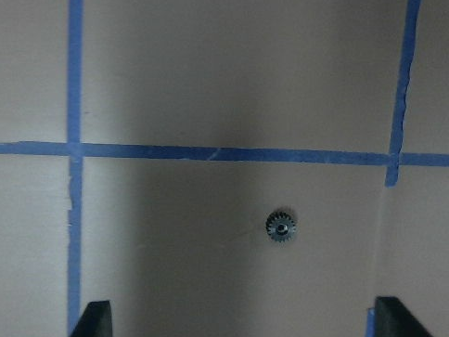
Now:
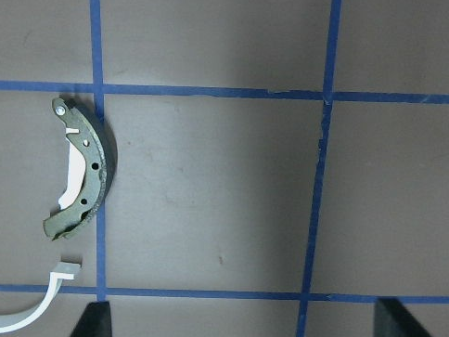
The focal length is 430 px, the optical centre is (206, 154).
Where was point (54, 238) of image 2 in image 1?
out of view
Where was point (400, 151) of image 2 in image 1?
[186, 227]
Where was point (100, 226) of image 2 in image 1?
out of view
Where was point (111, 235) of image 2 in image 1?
out of view
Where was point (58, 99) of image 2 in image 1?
out of view
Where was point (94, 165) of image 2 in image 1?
out of view
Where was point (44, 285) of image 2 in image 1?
out of view
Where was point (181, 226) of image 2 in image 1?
out of view
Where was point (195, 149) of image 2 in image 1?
out of view
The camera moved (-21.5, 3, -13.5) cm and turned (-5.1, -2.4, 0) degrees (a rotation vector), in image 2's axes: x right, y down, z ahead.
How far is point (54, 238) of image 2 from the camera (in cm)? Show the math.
In image 1: out of view, so can't triangulate
Estimated depth ~ 46.8 cm
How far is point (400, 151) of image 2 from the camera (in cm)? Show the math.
In image 1: (186, 227)
Lens distortion: small
Corrected for the turn = (186, 227) rotated by (5.1, 2.4, 0) degrees = (204, 188)
Parallax in x = 204 - 400 = -196 px
Pixels from centre = 204 - 206 = -2 px
Depth = (focal length * move right - pixels from centre * move ahead) / parallax = (430 * (-21.5) - (-2) * (-13.5)) / (-196) = (-9245 - 27) / (-196) = -9272 / (-196) = 47.3 cm
